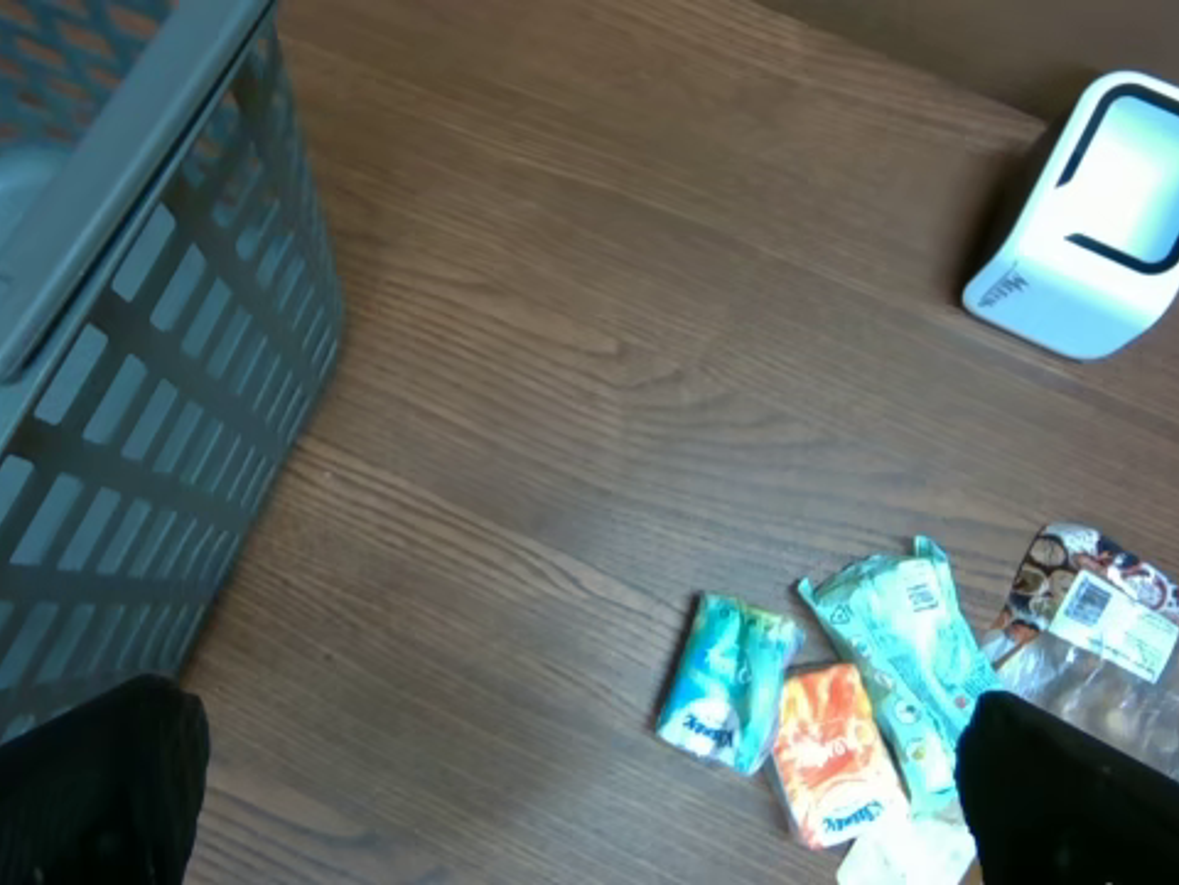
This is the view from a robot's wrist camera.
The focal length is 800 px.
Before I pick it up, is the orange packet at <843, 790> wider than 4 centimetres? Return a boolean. true
